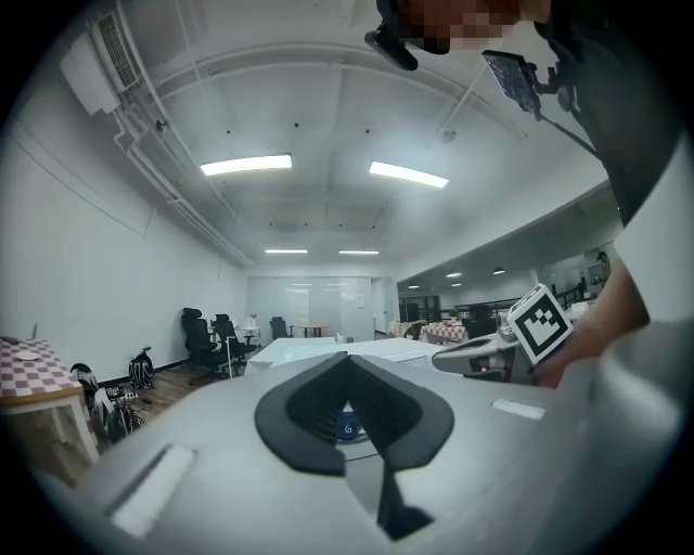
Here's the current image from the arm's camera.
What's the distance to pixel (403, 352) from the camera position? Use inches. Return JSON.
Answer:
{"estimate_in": 15.9}
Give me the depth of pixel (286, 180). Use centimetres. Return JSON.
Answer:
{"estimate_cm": 314.7}
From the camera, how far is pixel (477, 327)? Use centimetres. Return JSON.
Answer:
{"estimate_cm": 161.4}
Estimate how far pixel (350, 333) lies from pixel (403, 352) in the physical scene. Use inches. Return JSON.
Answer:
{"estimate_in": 219.9}
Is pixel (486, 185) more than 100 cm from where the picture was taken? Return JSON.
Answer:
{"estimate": true}
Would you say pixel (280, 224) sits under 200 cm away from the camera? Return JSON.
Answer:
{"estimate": false}
